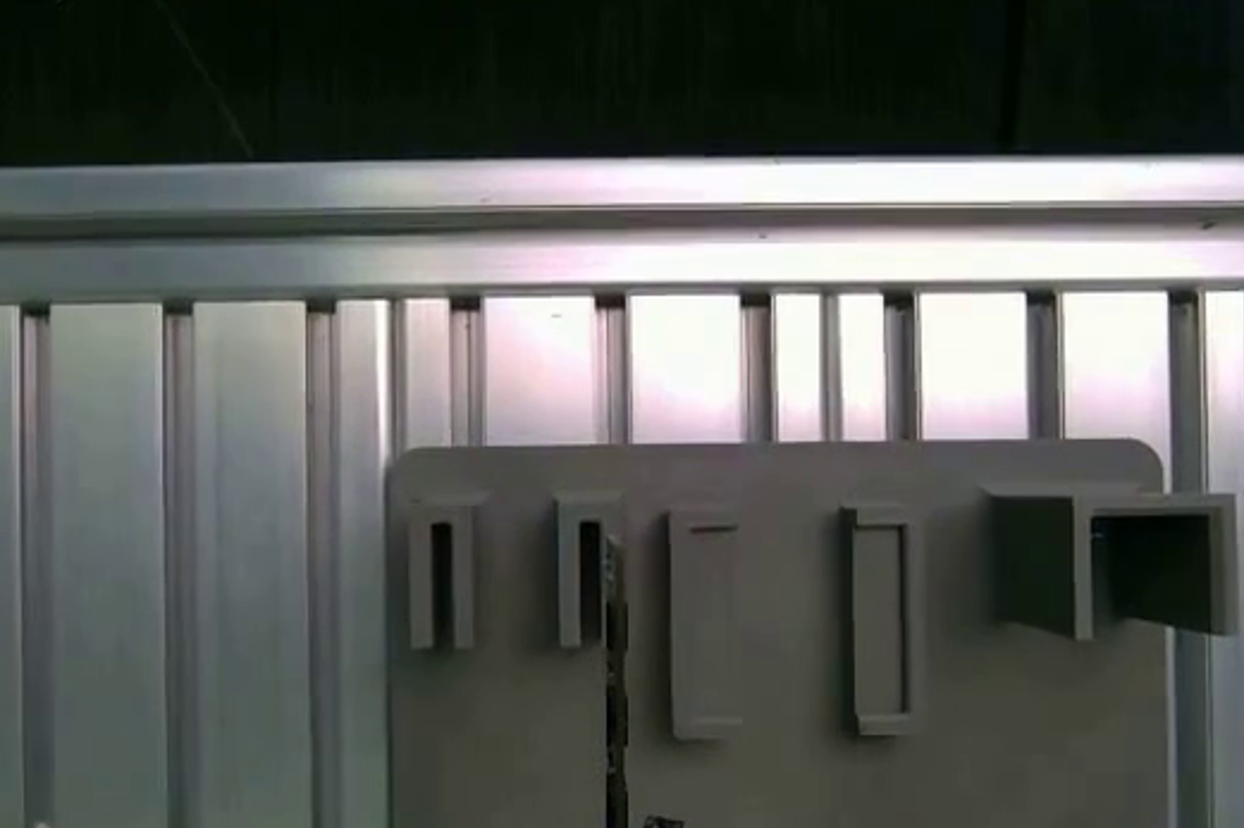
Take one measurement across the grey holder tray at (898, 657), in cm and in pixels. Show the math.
Physical size: about 20.9 cm
Edge pixels: (392, 740), (1166, 740)
Size in pixels = 1166 - 392 = 774 px
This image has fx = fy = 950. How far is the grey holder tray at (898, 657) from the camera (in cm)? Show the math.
Depth = focal length * physical size / size in pixels = 950 * 20.9 / 774 = 25.7 cm
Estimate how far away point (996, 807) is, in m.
0.252
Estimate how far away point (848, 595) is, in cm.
24.9
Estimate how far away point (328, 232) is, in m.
0.262
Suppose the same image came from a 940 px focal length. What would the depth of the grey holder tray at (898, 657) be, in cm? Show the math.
Depth = focal length * physical size / size in pixels = 940 * 20.9 / 774 = 25.4 cm
